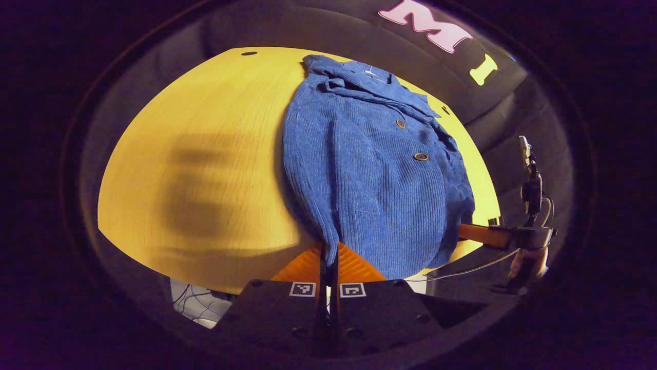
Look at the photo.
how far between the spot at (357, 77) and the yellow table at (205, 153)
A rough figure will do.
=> 306 mm
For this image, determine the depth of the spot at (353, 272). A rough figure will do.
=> 92 mm
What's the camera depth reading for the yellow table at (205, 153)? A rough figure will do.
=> 142 mm
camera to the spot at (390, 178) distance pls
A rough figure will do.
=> 179 mm
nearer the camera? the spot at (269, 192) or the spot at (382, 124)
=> The spot at (269, 192)
